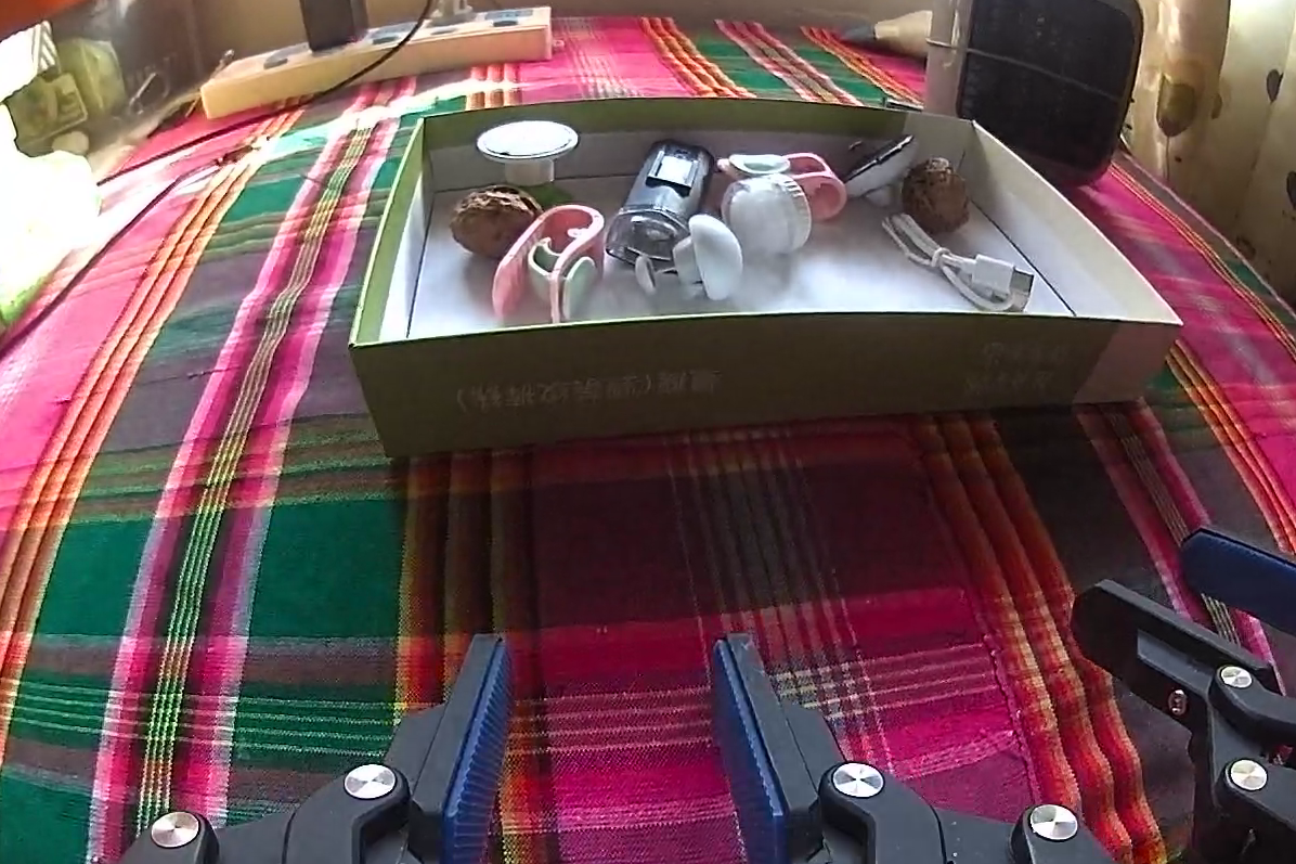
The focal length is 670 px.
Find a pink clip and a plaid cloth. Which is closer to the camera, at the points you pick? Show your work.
Pink clip: pixel (545, 267), depth: about 19.2 cm
Plaid cloth: pixel (148, 576), depth: about 14.1 cm
Depths: 14.1 < 19.2
Closer to the camera: plaid cloth
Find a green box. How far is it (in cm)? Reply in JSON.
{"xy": [714, 365], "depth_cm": 14.6}
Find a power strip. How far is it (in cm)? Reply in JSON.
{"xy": [497, 37], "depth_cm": 36.1}
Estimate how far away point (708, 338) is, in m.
0.139
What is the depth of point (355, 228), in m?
0.236
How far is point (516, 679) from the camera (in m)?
0.128
